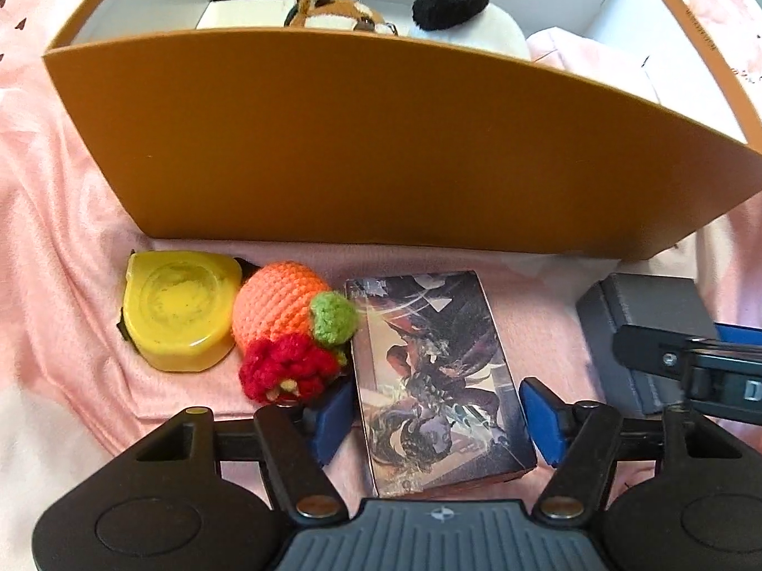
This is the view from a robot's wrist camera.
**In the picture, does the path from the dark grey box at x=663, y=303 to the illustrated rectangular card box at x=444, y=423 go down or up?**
down

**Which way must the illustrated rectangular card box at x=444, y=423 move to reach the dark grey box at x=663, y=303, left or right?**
right

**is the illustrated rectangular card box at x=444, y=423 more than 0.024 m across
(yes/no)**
yes

